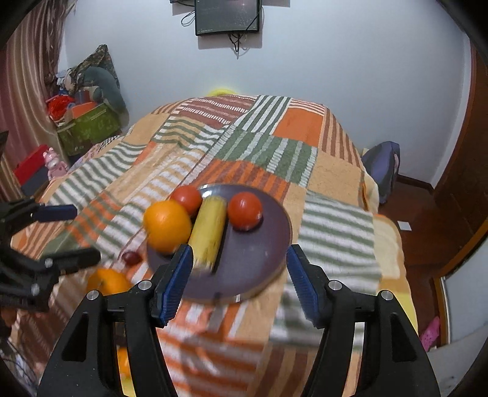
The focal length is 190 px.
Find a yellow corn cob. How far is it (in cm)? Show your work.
Pixel: (210, 232)
Opposite edges: (192, 229), (221, 237)
Apparent size = sqrt((221 - 192)**2 + (237 - 229)**2) = 30 px
True size ~ 3.7 cm
Depth = focal length * true size / apparent size = 190 * 3.7 / 30 = 23.4 cm
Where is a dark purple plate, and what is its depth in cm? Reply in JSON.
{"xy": [262, 260], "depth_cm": 21.1}
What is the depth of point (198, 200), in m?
0.259
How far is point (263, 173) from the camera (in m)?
0.355
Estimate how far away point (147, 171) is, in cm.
37.0
